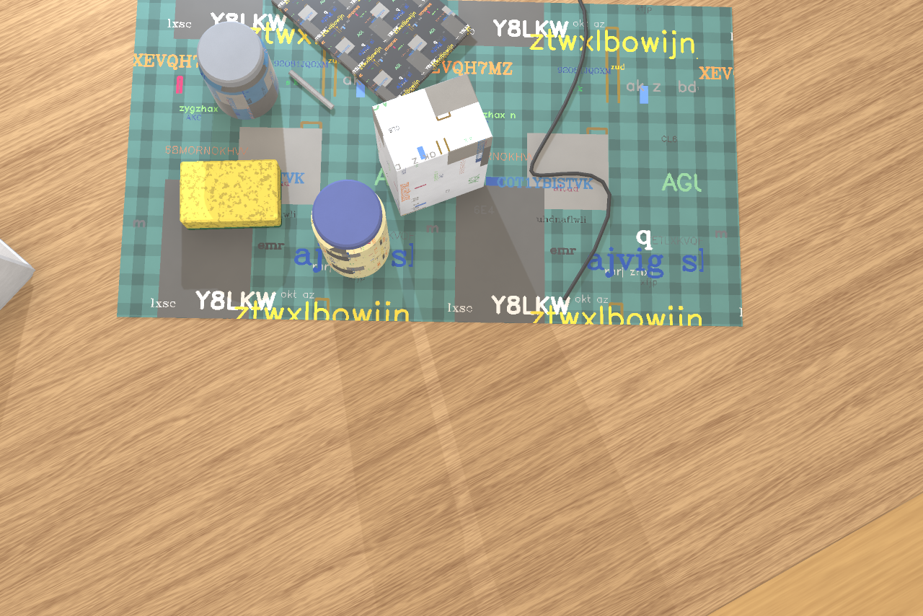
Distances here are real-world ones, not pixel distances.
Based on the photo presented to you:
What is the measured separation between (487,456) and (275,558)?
23.3cm

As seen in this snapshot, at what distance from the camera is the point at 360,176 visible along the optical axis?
3.673 feet

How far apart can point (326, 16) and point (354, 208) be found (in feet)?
0.923

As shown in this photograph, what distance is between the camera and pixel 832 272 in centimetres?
112.0

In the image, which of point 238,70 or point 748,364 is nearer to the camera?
point 238,70

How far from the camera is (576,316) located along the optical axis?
1.102 m

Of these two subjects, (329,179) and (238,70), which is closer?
(238,70)

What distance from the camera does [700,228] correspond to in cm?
112.2

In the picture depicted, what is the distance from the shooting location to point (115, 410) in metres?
1.072

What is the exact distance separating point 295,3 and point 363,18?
0.075 m

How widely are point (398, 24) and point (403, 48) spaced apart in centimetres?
2.8

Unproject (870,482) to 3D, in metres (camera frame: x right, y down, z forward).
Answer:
(0.419, 0.179, 1.084)

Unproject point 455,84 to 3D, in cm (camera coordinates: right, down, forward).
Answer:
(-0.6, -20.4, 96.9)

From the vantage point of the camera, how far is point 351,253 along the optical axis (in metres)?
0.983

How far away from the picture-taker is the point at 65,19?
113.9cm

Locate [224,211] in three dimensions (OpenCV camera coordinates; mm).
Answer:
(-240, -97, 1073)

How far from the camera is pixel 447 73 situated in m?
1.142

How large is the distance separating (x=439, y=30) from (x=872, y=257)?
52.1 centimetres

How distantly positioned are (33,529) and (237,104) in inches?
18.46

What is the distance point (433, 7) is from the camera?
45.01 inches
